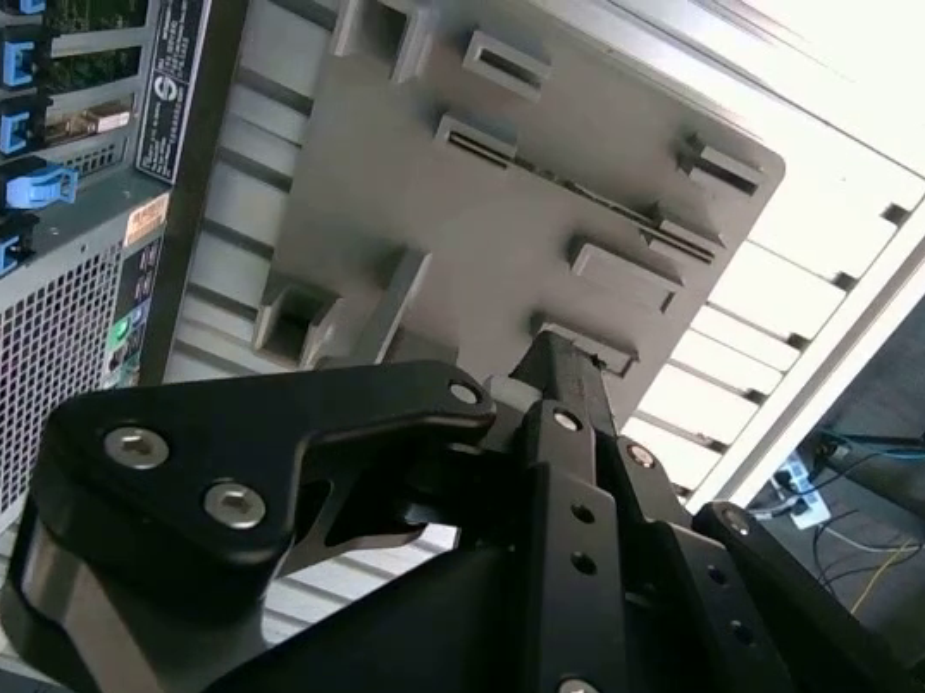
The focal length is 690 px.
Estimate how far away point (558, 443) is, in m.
0.117
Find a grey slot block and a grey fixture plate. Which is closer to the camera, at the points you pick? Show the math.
Grey slot block: pixel (509, 68), depth ≈ 29.3 cm
Grey fixture plate: pixel (383, 188), depth ≈ 33.8 cm
Comparison: 29.3 < 33.8
Answer: grey slot block
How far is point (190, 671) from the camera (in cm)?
6.8
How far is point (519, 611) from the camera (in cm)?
7.8
